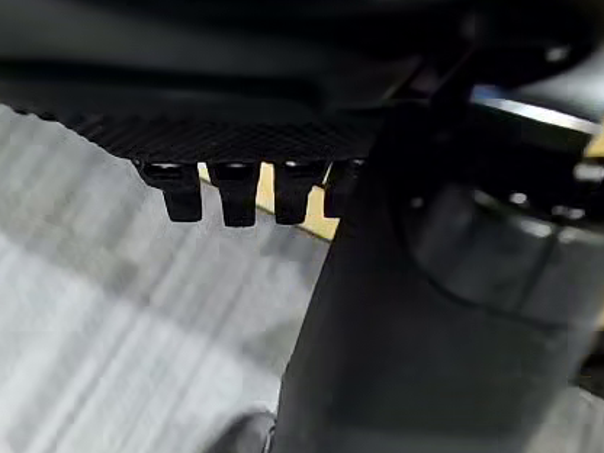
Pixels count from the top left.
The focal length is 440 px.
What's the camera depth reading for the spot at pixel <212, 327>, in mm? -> 608
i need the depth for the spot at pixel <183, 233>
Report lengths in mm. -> 661
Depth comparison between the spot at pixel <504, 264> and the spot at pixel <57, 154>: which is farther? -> spot at pixel <57, 154>
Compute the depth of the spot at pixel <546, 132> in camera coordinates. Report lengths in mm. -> 50
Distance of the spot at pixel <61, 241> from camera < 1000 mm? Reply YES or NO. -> YES
